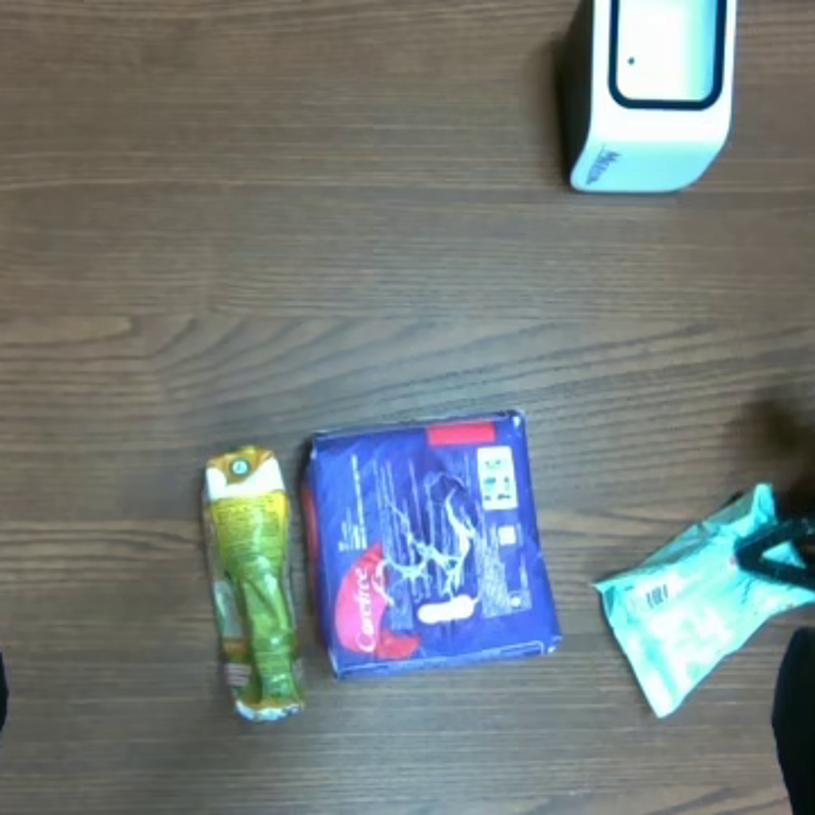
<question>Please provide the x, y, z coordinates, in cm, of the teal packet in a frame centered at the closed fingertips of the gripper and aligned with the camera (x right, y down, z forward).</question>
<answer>(18.3, 8.0, 33.6)</answer>
